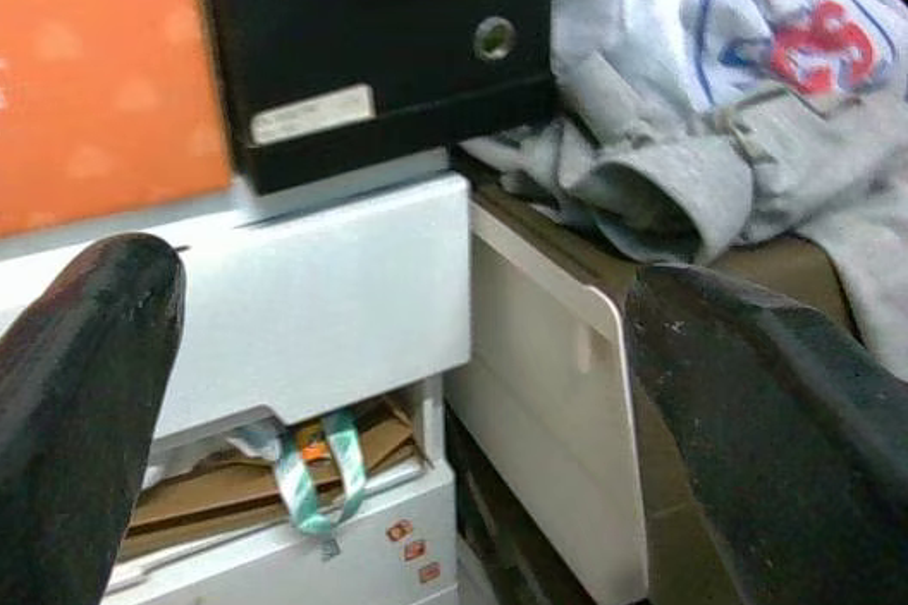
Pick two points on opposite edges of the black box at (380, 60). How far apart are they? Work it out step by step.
Physical size ≈ 19.0 cm
Endpoints: (224, 86), (549, 34)
Size in the image = √((549 - 224)² + (86 - 34)²) = 329 px
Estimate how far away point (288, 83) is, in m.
0.37
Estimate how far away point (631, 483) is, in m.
0.37
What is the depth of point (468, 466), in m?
0.61
